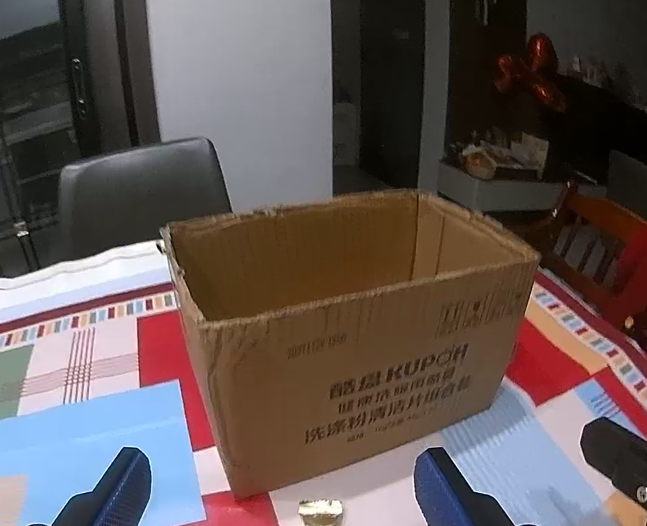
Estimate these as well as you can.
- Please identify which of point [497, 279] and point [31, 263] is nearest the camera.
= point [497, 279]
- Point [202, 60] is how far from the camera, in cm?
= 117.6
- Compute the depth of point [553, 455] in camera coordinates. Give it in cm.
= 28.5
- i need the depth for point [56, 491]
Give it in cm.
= 23.6
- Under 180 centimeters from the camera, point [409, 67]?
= no
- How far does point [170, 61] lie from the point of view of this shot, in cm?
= 113.8
